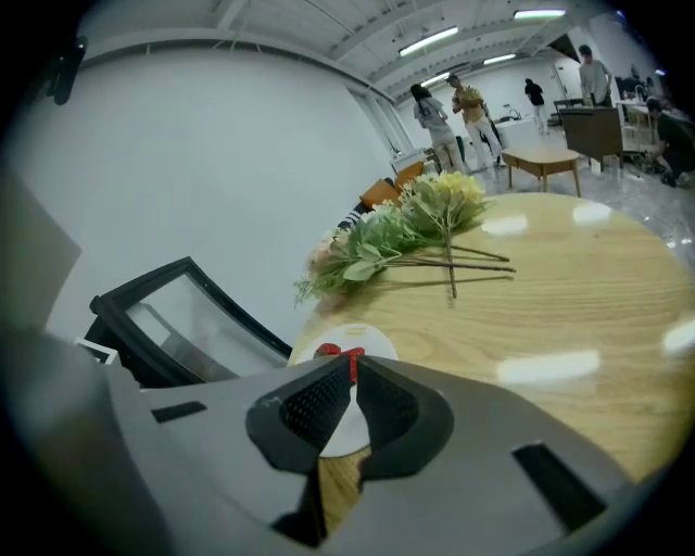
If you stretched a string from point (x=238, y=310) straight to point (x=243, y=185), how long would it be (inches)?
25.7 in
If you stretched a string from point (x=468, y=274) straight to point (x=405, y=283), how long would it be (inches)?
3.5 in
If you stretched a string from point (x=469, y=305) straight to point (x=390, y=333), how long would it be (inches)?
3.7 in
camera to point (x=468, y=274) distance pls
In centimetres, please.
18.5 cm
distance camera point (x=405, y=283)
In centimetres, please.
23.8 cm
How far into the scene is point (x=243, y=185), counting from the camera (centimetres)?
71.1 cm
